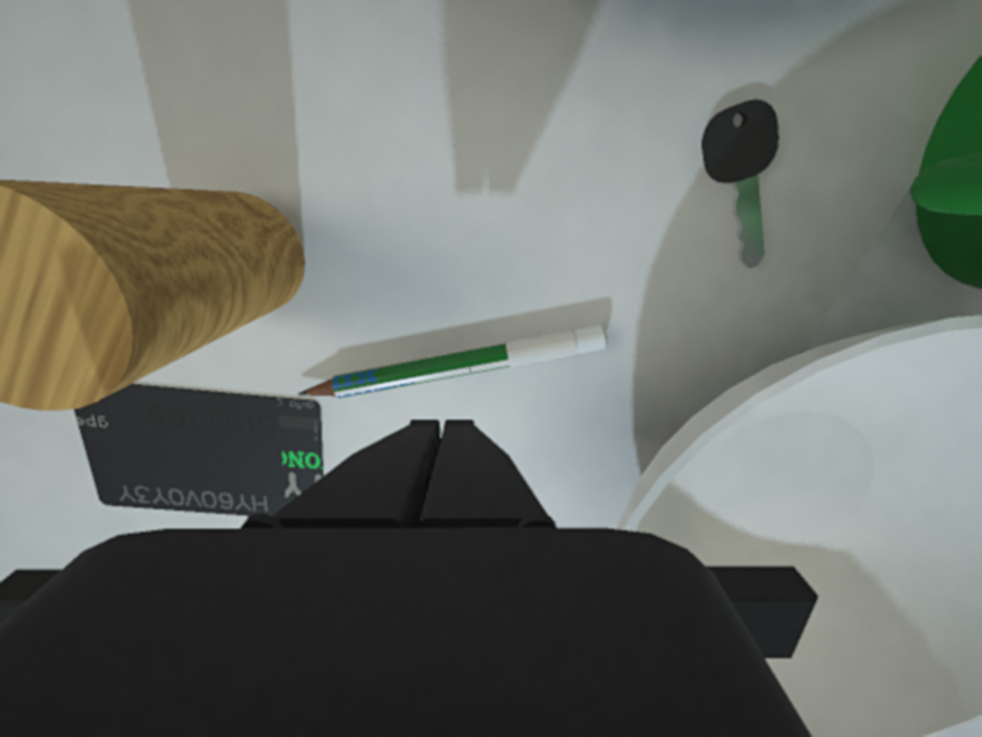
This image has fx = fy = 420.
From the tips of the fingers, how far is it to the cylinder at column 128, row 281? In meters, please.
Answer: 0.068 m.
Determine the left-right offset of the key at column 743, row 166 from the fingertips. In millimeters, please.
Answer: Right: 86 mm.
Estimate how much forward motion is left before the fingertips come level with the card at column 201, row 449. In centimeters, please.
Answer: 4.0 cm.
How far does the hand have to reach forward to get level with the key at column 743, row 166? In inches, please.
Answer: 1.6 in.
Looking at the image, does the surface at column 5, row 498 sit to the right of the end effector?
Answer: No.
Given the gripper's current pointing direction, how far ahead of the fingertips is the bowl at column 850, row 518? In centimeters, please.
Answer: 3.7 cm.
